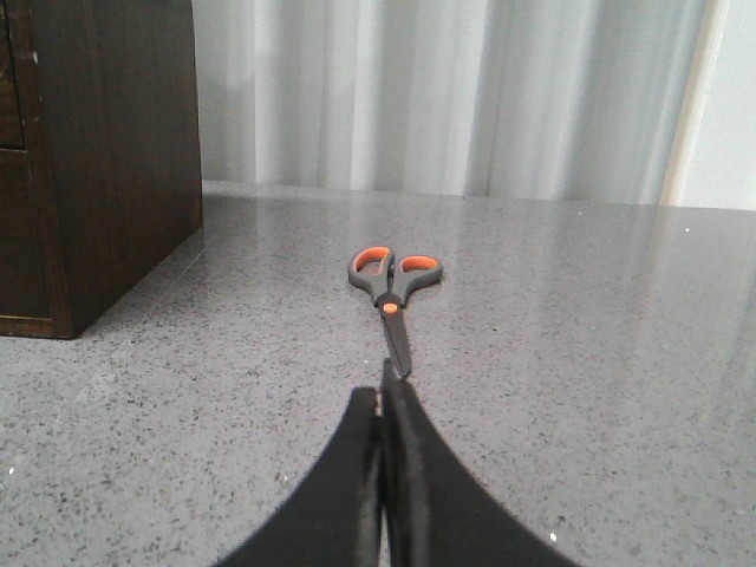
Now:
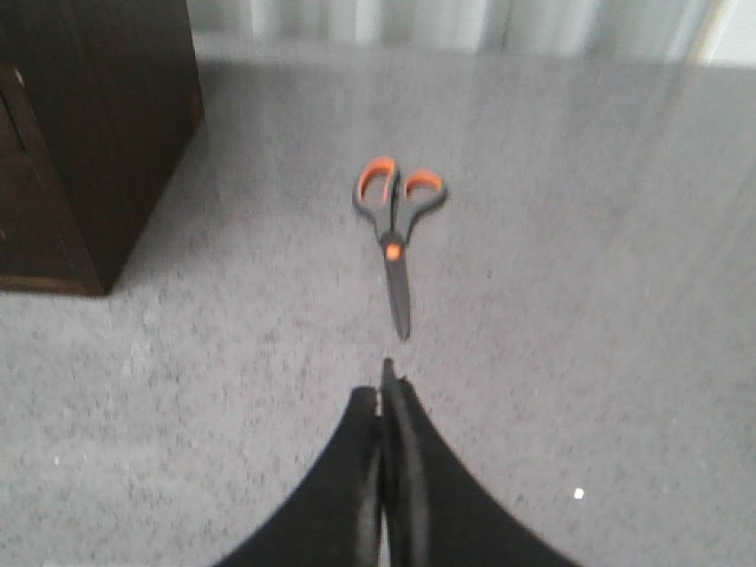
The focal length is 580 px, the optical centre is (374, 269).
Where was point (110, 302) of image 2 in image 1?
[77, 343]
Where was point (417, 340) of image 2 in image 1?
[420, 378]
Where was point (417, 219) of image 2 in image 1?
[414, 290]
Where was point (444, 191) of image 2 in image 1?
[441, 269]
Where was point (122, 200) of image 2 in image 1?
[109, 246]
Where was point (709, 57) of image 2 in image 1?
[679, 200]
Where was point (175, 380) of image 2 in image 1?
[138, 405]
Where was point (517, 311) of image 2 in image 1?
[530, 358]
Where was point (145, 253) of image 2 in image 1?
[125, 309]
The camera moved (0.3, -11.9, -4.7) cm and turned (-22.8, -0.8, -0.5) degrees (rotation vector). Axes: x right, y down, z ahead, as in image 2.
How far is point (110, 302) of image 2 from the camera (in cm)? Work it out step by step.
In image 1: (77, 343)
Lens distortion: small
With the camera's turn undone = (77, 343) rotated by (22.8, 0.8, 0.5) degrees = (79, 105)
Disparity in y = 105 - 302 = -197 px
Pixels from centre = 105 - 269 = -164 px
Depth = (focal length · move down - pixels from centre · move ahead) / disparity = (580 · (-11.9) - (-164) · (-4.7)) / (-197) = (-6902 - 770.8) / (-197) = -7672.8 / (-197) = 38.9 cm
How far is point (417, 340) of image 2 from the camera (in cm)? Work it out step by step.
In image 1: (420, 378)
Lens distortion: small
With the camera's turn undone = (420, 378) rotated by (22.8, 0.8, 0.5) degrees = (429, 144)
Disparity in y = 144 - 340 = -196 px
Pixels from centre = 144 - 269 = -125 px
Depth = (focal length · move down - pixels from centre · move ahead) / disparity = (580 · (-11.9) - (-125) · (-4.7)) / (-196) = (-6902 - 587.5) / (-196) = -7489.5 / (-196) = 38.2 cm
